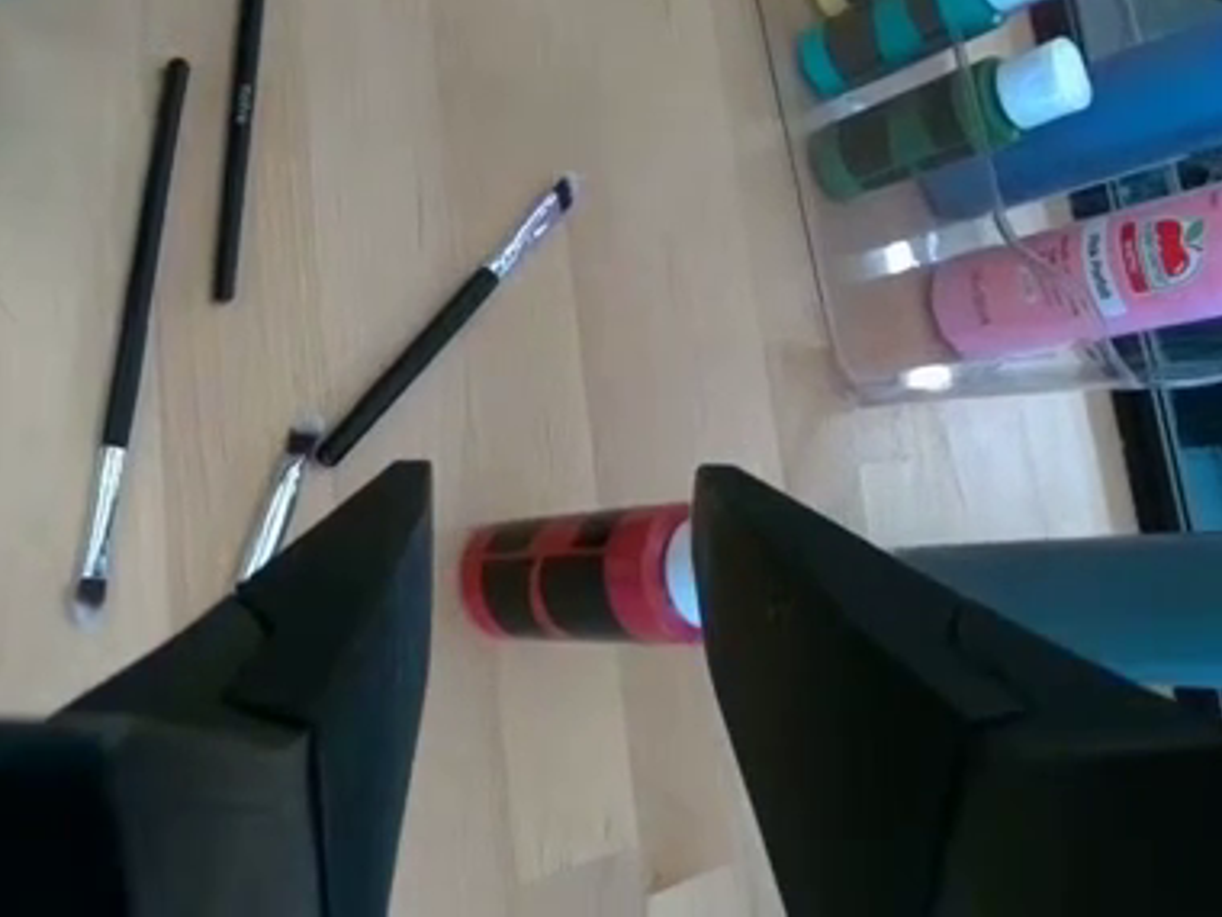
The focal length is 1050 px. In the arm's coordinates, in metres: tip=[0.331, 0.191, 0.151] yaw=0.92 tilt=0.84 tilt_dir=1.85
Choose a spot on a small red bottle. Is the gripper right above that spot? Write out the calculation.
Small red bottle: at (577, 574)
Spot straight below the gripper: (123, 574)
Offset right in the image ~ 0.097 m
Offset up in the image ~ 0.001 m
Image right, in the arm's axes = (cos(yaw), sin(yaw)) = (cos(0.92), sin(0.92)) = (0.606, 0.796)
Image up, in the arm's axes = (-sin(yaw), cos(yaw)) = (-0.796, 0.606)
Move = offset right * image right + offset up * image up = 0.097 * (0.606, 0.796) + 0.001 * (-0.796, 0.606) = (0.058, 0.078) m
New position = tip + move = (0.331, 0.191) + (0.058, 0.078) = (0.389, 0.269) m
Distance to move = sqrt(0.058**2 + 0.078**2) = 0.097 m
Lined up (within 0.02 m)? 0.097 >= 0.02, so no
